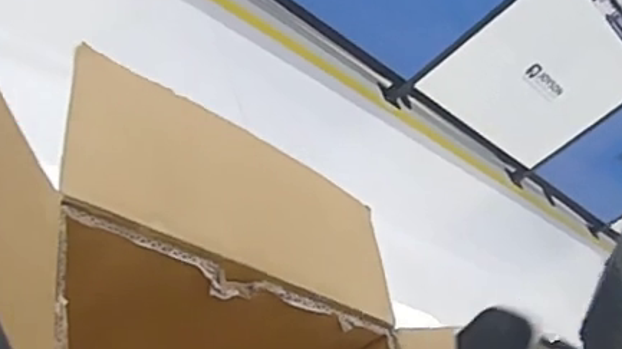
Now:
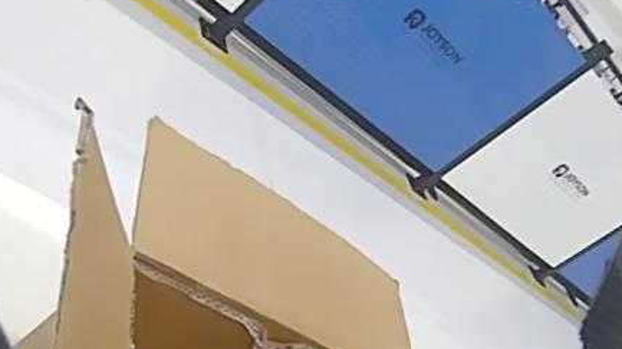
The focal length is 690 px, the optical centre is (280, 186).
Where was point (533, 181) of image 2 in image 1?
[506, 83]
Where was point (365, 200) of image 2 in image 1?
[335, 113]
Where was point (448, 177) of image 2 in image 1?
[421, 84]
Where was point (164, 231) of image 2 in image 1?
[98, 172]
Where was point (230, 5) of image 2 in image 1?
out of view
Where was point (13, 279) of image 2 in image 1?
out of view
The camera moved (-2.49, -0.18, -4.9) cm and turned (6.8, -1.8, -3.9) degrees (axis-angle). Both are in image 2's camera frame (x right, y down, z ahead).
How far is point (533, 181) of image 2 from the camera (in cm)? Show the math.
In image 1: (506, 83)
Lens distortion: small
Corrected for the turn = (506, 83) rotated by (-6.8, 1.8, 3.9) degrees = (532, 181)
Parallax in x = 532 - 533 = -1 px, too small to triangulate
Estimated depth: about 374.1 cm
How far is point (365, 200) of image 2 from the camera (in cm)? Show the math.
In image 1: (335, 113)
Lens distortion: small
Corrected for the turn = (335, 113) rotated by (-6.8, 1.8, 3.9) degrees = (359, 200)
Parallax in x = 359 - 365 = -6 px, too small to triangulate
Estimated depth: about 304.0 cm
